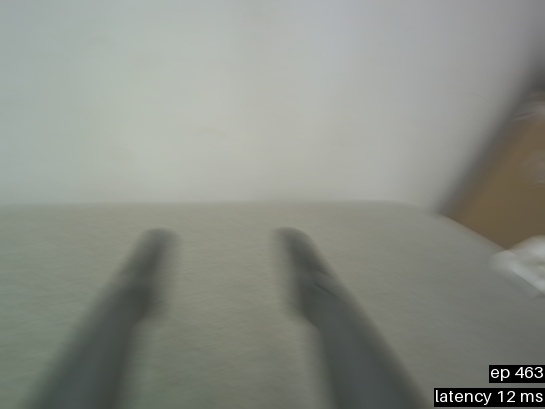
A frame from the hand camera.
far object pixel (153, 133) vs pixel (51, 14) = pixel (153, 133)
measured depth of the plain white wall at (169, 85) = 34 cm
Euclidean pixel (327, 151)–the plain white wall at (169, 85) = 34 cm
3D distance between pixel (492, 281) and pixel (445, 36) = 49 cm
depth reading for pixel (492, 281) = 31 cm
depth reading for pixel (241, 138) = 45 cm
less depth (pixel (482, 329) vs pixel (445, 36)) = pixel (482, 329)
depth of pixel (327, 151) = 57 cm
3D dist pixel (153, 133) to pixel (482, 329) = 40 cm
